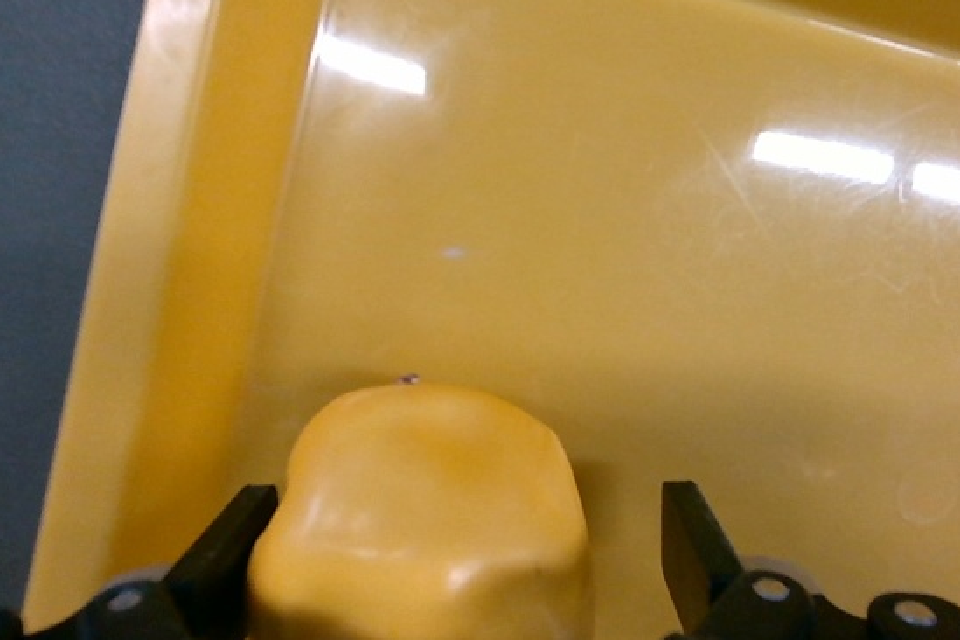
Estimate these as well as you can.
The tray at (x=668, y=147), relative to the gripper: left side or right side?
right
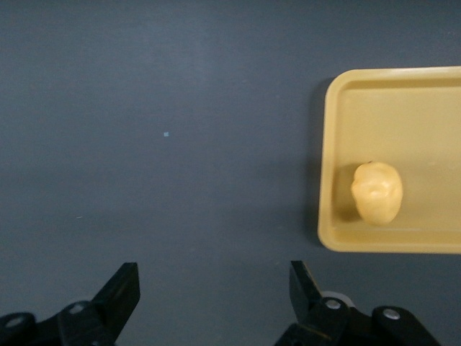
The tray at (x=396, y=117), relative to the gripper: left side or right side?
right
